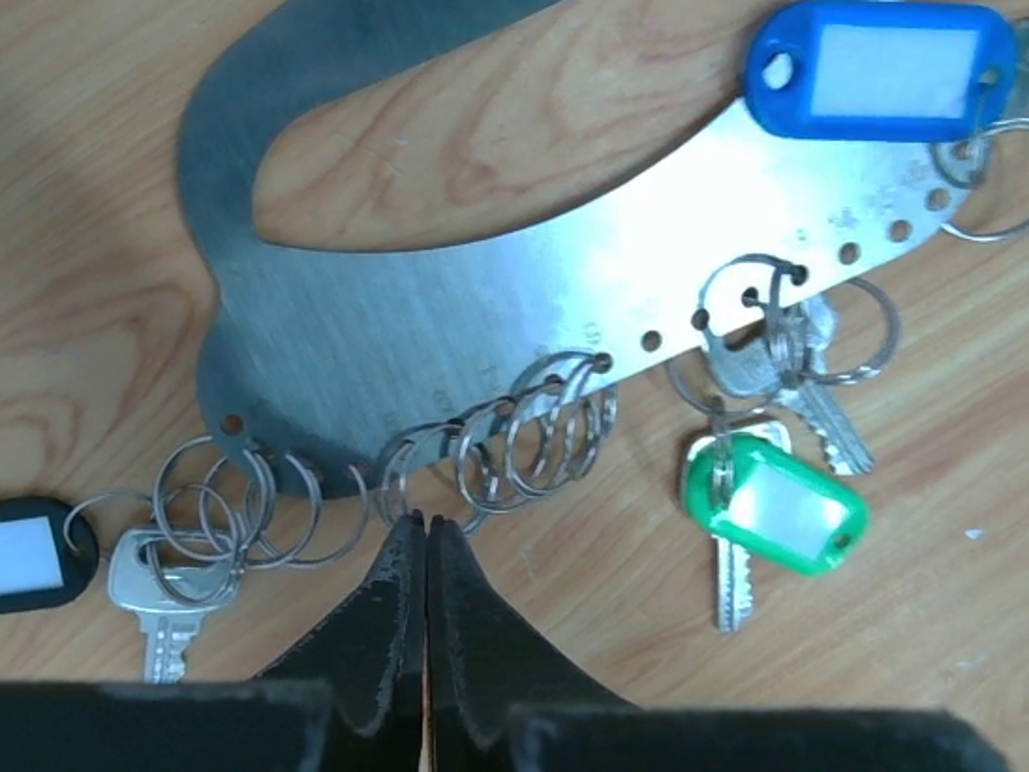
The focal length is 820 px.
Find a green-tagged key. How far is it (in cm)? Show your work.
Position in the image: (793, 515)
Edges: (750, 551), (796, 458)
Size in the image = sqrt((796 - 750)**2 + (551 - 458)**2) = 104 px
Actual size ~ 2.2 cm
Distance from the camera = focal length * actual size / size in the image = 820 * 2.2 / 104 = 17.3 cm
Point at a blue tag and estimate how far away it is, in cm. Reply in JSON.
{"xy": [870, 72], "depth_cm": 13.7}
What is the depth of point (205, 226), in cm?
13.7
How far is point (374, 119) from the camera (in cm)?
13.5
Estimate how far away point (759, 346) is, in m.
0.160
